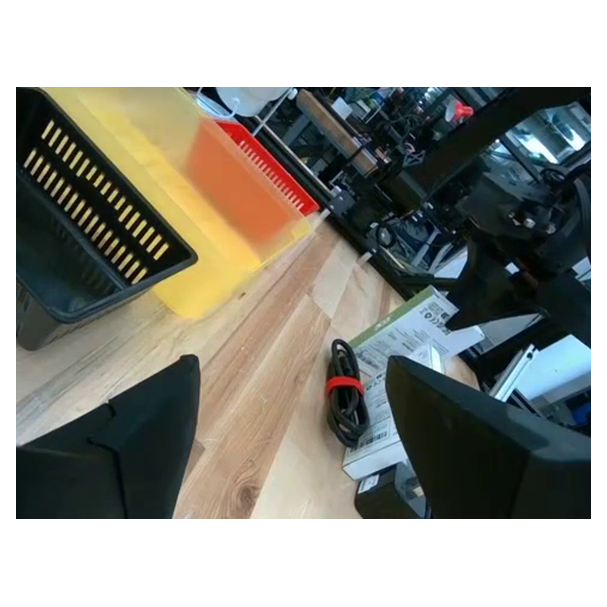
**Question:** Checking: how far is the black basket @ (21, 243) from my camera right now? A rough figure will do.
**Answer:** approximately 241 mm

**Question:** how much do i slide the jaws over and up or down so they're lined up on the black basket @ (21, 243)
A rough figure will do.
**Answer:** left 161 mm, then up 11 mm

